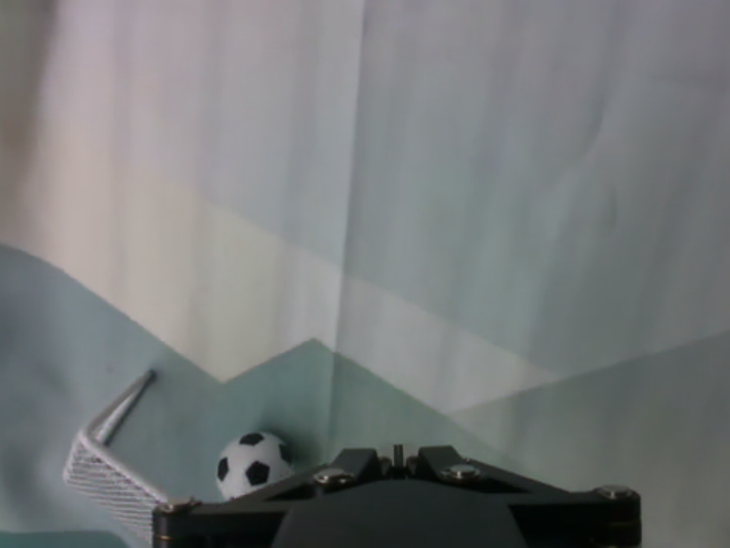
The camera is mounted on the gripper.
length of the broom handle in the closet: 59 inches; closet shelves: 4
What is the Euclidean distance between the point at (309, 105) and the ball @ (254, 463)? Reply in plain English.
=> The distance is about 15.9 cm.
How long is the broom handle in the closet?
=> 59 inches
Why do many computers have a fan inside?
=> The fan moves air over the hot parts so that they don't overheat.
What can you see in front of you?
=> I can see a small ball, a little white goal with a net, and a patterned cloth, with a dark gripper at the bottom edge.
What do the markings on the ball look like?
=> It has black patches on white, like a classic soccer ball.
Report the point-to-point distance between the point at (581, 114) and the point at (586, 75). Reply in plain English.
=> Just about 1.5 cm.
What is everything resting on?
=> A cloth with pale geometric shapes
